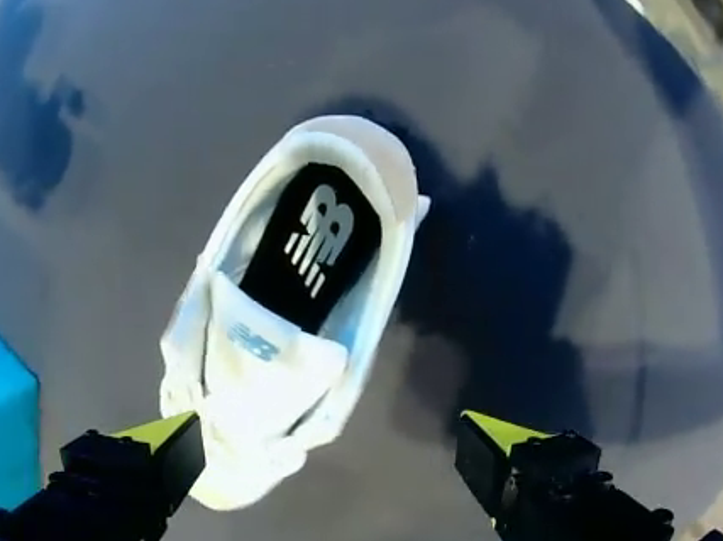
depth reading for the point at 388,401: 25 cm
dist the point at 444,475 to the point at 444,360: 11 cm
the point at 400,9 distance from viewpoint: 21 cm
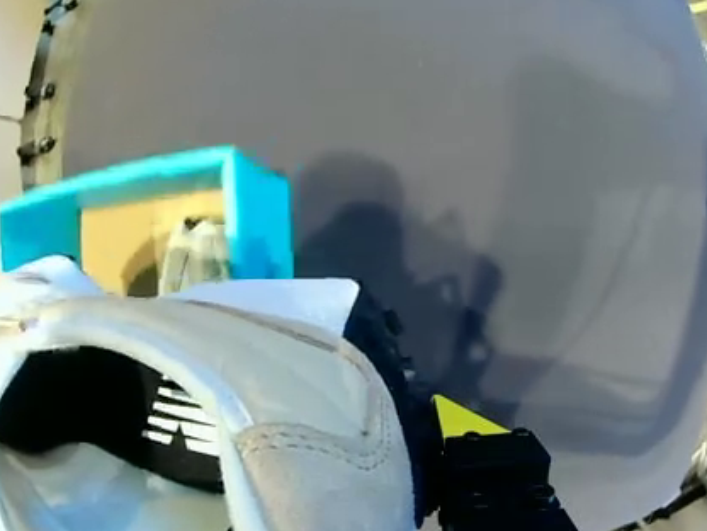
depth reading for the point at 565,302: 35 cm
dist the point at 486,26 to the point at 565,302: 33 cm
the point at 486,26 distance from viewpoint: 32 cm
